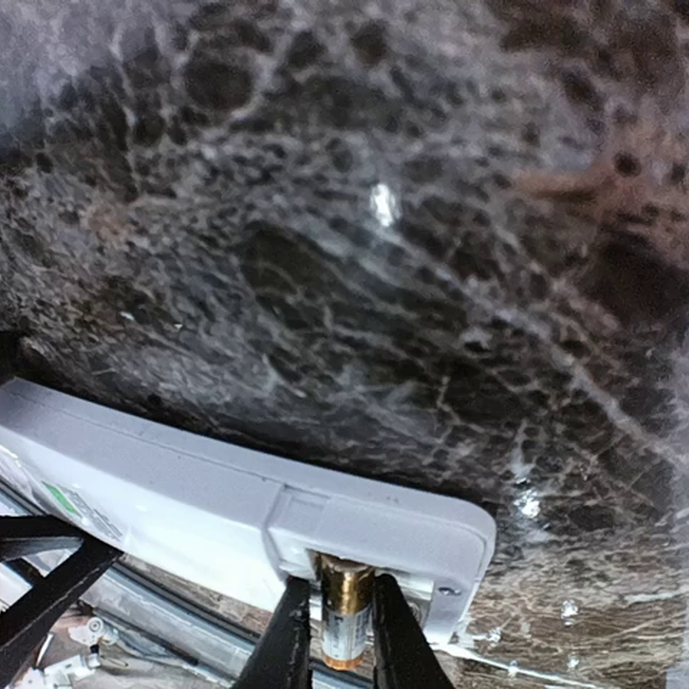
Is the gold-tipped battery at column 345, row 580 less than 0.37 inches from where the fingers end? No.
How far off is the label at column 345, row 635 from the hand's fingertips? I'd put it at 2.4 centimetres.
